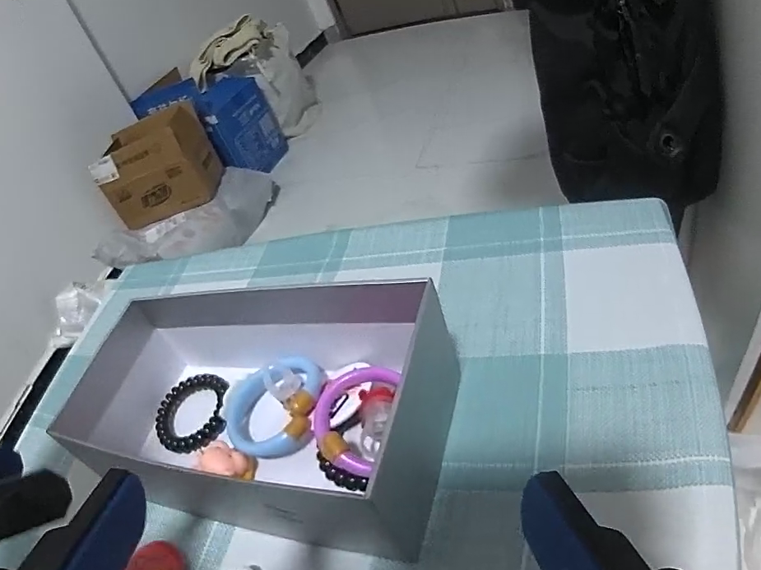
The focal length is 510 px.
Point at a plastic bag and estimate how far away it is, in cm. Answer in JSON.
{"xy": [224, 222], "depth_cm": 116.0}
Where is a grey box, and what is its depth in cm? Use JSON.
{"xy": [393, 326], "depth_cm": 22.7}
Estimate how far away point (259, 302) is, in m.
0.25
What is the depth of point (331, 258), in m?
0.35
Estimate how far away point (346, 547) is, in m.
0.19
